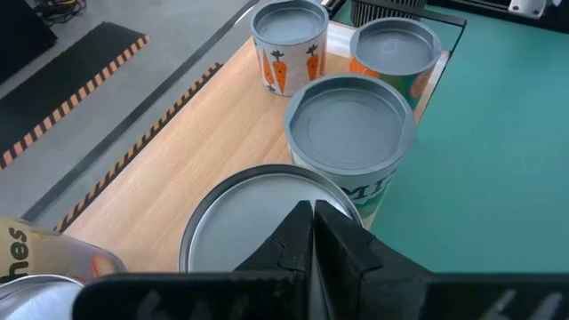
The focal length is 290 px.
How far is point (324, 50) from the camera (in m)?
0.24
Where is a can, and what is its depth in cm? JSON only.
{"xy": [289, 21], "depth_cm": 24.4}
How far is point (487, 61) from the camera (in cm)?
46.4
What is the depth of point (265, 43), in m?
0.22
